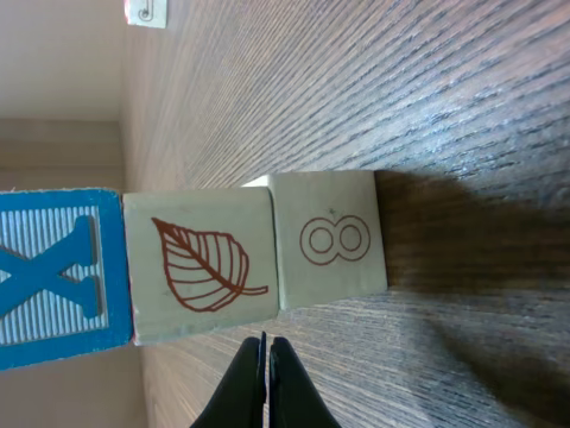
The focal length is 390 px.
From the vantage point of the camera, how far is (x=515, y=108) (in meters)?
0.068

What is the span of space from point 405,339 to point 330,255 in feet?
0.096

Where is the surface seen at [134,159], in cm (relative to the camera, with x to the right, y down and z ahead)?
(-25.6, -9.2, 64.5)

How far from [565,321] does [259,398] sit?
0.052m

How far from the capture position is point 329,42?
115mm

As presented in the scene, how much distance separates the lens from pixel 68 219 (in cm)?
6.8

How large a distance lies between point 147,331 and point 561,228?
74 millimetres

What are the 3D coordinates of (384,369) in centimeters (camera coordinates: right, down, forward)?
(2.6, 4.1, 10.4)

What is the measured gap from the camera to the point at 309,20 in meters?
0.124

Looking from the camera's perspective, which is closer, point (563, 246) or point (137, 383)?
point (563, 246)

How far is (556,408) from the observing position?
66mm

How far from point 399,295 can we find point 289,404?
0.046m

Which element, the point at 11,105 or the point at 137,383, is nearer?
the point at 11,105

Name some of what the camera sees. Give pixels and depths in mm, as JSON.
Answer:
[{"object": "leaf cube", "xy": [198, 264], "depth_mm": 78}]

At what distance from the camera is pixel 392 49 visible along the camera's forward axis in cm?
9.2

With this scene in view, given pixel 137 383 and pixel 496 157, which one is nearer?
pixel 496 157

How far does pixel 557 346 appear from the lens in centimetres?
6.5

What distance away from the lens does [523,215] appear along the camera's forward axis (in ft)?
0.224
